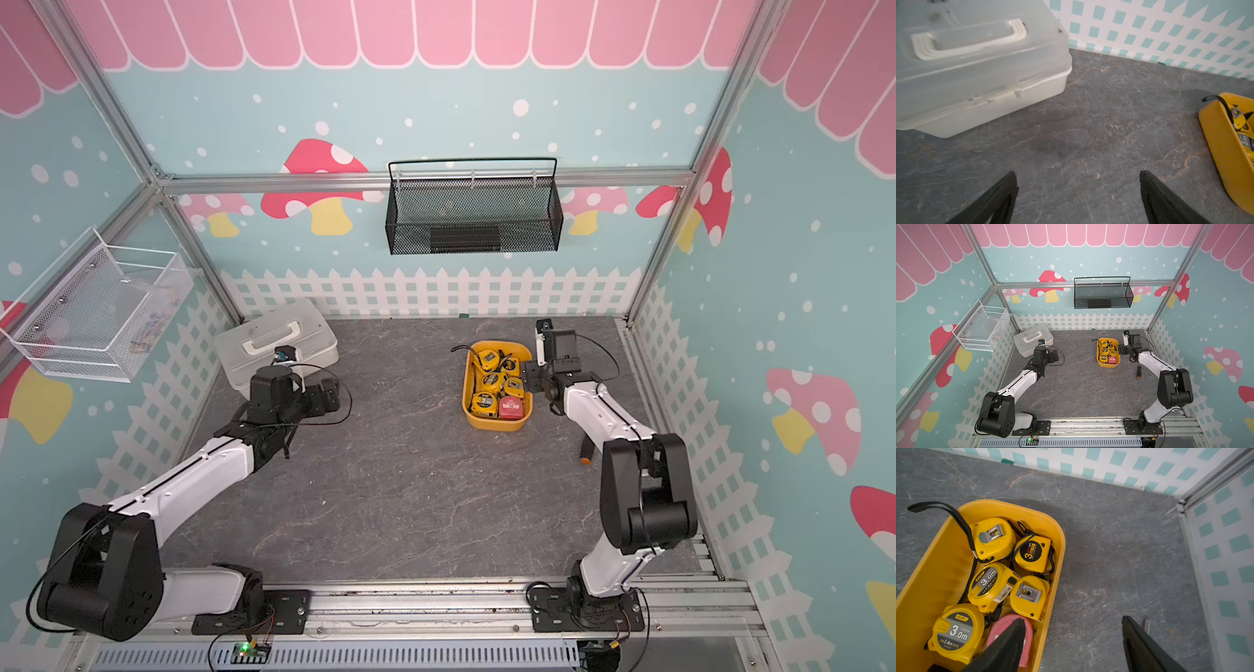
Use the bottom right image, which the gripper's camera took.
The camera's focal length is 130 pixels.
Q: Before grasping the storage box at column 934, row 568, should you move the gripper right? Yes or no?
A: no
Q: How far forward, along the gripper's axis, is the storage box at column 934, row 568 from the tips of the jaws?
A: 7.8 cm along the approach axis.
